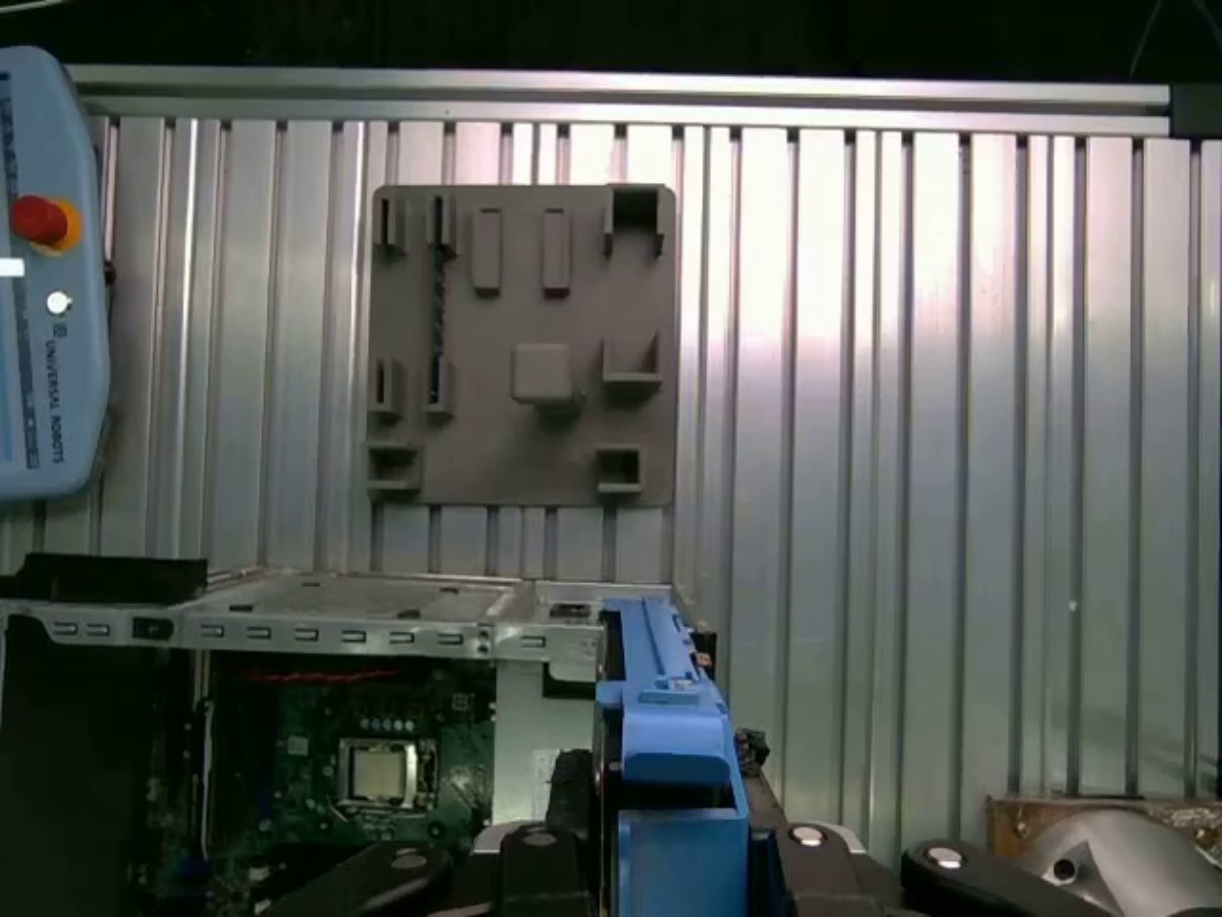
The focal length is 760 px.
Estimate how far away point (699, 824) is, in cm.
12.0
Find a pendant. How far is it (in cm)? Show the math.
Location: (39, 287)
Endpoints: (55, 58), (55, 497)
Apparent size = 497 - 58 = 439 px
Actual size ≈ 28.3 cm
Depth = focal length × actual size / apparent size = 760 × 28.3 / 439 = 49.0 cm
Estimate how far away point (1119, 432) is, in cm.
50.6
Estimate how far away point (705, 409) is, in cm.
51.1
